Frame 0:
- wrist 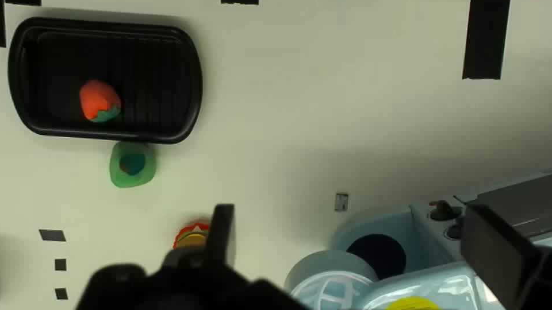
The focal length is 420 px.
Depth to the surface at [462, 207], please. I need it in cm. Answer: ~51.2 cm
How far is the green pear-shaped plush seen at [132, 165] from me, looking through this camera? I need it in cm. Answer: ~52.7 cm
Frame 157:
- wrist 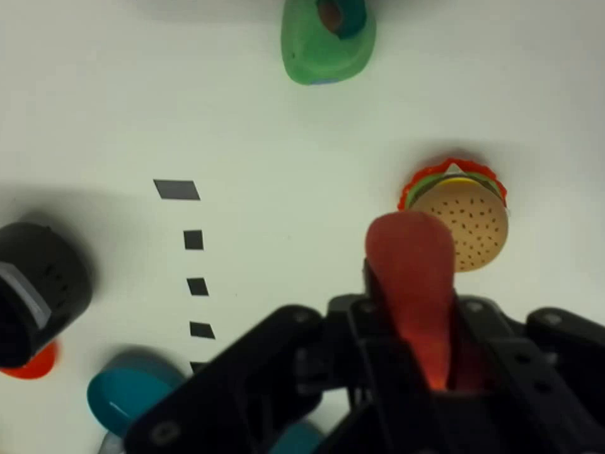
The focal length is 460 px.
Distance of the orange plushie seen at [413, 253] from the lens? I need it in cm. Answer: ~15.2 cm
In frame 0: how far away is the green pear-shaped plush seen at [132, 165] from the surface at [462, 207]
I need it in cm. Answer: ~40.8 cm
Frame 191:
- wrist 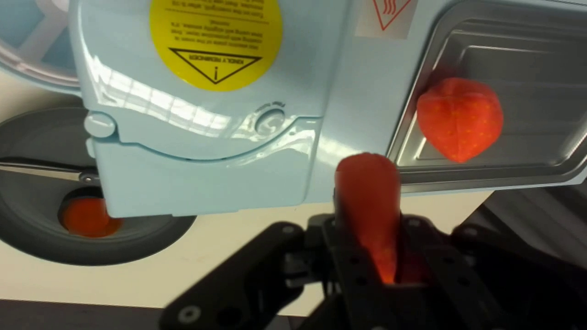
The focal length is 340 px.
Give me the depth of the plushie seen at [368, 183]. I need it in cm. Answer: ~14.9 cm
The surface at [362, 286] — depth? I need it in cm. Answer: ~8.7 cm
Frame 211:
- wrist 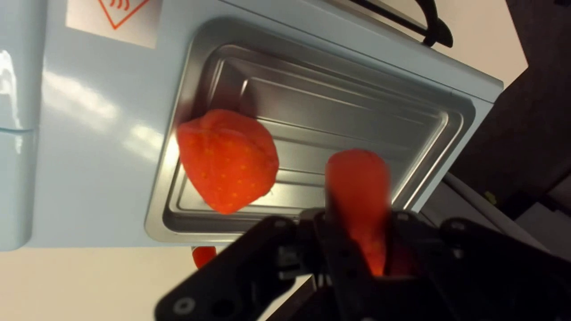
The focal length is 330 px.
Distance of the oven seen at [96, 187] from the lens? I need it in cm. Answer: ~18.2 cm
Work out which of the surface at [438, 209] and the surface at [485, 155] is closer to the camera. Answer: The surface at [438, 209]
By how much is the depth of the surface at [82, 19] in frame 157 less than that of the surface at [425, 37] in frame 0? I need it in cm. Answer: 20.3 cm
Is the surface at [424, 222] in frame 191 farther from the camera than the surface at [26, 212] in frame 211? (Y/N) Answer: N
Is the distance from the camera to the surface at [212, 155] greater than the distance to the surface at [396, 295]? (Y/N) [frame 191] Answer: Y
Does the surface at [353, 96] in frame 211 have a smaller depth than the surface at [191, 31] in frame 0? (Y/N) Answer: Y
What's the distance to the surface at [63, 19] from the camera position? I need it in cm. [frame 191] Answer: ~19.7 cm
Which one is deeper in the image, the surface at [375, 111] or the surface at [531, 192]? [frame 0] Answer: The surface at [375, 111]
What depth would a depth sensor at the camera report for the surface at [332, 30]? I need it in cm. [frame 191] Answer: ~18.6 cm
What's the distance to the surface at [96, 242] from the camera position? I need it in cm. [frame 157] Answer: ~44.6 cm
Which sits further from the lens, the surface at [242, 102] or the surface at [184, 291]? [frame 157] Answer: The surface at [184, 291]
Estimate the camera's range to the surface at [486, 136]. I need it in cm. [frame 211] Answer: ~211.0 cm
